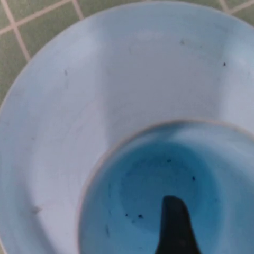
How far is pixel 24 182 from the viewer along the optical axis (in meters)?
0.179

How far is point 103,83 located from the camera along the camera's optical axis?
18.7cm

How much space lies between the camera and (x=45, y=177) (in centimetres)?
18.2

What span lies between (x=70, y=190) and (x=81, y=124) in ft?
0.128

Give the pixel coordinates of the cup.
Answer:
(143, 179)

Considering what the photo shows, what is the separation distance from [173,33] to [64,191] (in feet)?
0.361

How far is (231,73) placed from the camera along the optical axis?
7.37 inches

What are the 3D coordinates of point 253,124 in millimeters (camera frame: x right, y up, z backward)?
(71, 1, -186)

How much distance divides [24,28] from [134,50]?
0.067 meters

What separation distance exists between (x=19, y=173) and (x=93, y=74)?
0.070m

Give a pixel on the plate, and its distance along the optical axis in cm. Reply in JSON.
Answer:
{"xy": [75, 94], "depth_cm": 18.6}

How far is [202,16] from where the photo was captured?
0.181 metres

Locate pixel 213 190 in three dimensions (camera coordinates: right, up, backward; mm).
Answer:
(47, -35, -180)

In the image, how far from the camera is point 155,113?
0.611 feet

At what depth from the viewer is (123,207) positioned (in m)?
0.185

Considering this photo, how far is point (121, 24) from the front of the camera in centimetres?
18.2
